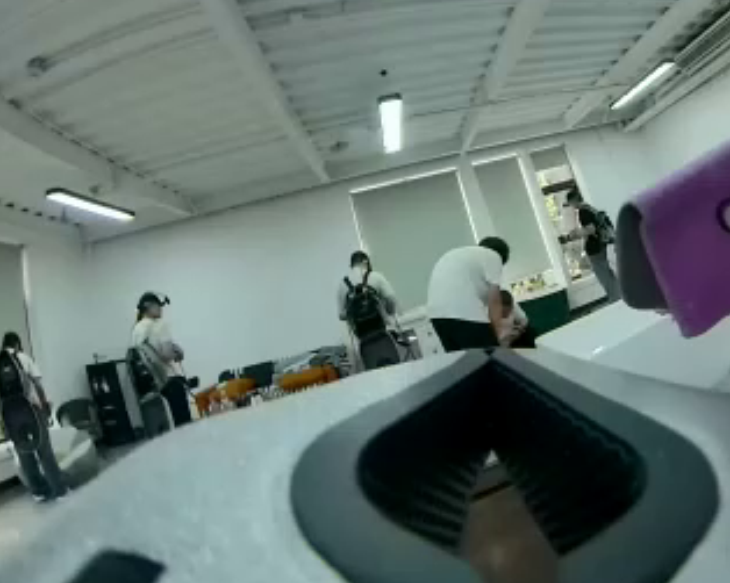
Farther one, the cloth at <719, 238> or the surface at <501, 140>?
the surface at <501, 140>
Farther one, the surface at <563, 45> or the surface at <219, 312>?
the surface at <219, 312>
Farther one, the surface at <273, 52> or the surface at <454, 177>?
the surface at <454, 177>
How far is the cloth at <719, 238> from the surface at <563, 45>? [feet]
11.2 feet
